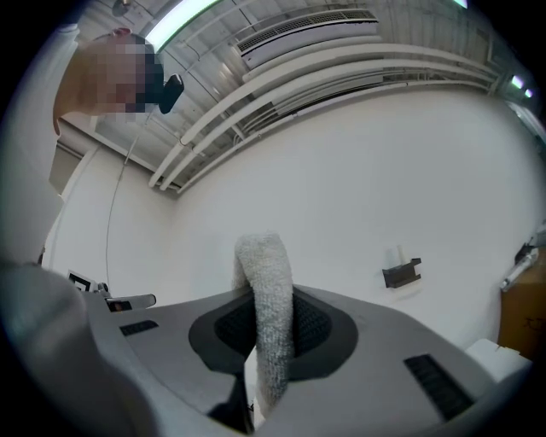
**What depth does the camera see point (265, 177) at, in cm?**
113.4

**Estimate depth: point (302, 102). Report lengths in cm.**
110.2

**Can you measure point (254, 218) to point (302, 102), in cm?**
135.2

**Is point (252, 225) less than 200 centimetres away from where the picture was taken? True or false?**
True

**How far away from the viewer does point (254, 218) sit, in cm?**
103.9

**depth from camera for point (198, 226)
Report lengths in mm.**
1387

